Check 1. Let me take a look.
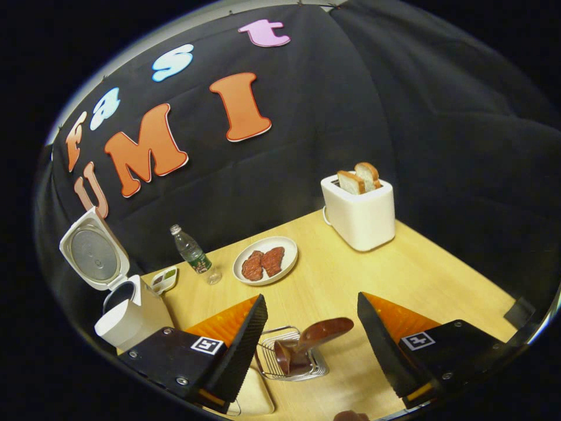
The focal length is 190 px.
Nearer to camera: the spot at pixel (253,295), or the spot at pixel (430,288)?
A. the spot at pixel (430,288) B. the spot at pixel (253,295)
A
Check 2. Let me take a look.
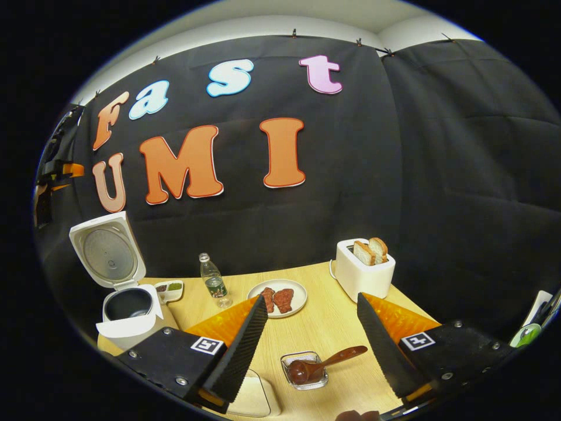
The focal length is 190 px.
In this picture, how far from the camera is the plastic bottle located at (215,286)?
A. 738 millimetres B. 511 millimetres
B
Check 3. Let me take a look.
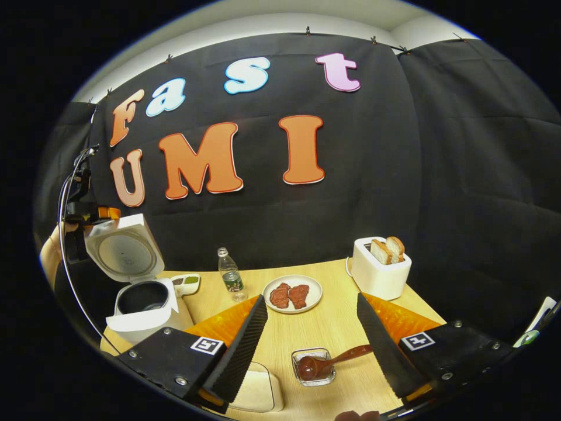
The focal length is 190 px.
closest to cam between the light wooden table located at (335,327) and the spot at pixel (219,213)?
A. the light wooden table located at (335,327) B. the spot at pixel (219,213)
A
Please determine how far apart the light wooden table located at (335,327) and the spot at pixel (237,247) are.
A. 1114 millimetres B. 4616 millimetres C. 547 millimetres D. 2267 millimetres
C
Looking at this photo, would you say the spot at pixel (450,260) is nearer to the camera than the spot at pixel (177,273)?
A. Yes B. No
A
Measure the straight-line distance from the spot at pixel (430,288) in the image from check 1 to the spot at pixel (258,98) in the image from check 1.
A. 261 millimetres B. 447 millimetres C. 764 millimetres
C
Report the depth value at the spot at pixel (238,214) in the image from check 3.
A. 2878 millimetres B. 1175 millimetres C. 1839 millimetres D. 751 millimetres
D
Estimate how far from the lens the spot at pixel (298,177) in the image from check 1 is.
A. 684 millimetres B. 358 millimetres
A
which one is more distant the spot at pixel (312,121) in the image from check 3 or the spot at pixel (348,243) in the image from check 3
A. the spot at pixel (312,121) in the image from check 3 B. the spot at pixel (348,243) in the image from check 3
B
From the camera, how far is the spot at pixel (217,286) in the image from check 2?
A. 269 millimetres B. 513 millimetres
B
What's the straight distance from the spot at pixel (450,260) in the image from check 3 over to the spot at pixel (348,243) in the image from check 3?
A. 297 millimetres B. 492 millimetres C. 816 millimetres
B
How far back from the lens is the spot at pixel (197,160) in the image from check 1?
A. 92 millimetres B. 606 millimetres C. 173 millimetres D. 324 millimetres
B
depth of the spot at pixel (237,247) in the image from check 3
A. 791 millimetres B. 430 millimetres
A
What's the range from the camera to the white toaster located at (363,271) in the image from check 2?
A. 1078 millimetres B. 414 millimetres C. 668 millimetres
B
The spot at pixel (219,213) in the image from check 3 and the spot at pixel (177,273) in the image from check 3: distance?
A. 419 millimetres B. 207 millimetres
A
